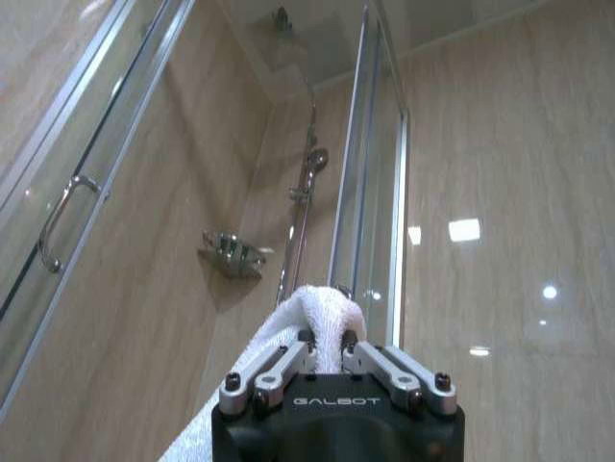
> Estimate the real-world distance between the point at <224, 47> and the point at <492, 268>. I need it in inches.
58.5
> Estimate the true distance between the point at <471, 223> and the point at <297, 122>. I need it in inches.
41.9
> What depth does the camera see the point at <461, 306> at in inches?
40.7
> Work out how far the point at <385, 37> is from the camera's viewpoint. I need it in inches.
47.2
